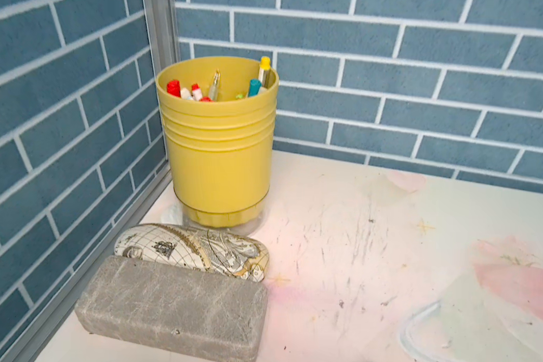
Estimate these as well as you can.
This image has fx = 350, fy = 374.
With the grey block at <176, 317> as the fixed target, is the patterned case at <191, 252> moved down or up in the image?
Down.
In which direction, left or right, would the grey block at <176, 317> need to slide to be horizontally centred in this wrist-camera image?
Right.
